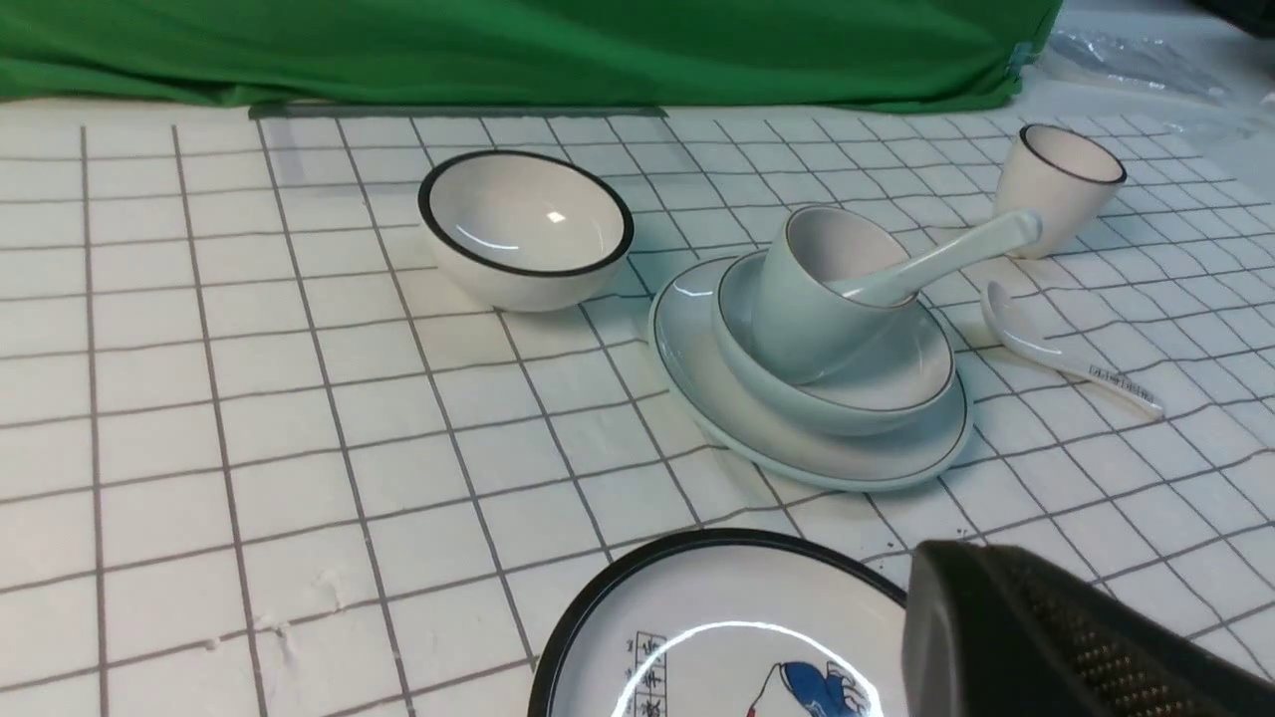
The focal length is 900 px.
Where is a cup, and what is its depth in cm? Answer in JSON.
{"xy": [1064, 175], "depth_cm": 59.9}
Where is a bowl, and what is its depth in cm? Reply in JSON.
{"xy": [529, 225], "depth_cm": 50.8}
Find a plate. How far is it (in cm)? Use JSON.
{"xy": [883, 461], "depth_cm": 45.1}
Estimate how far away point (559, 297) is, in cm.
45.6
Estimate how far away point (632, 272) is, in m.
0.543
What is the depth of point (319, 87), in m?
0.592
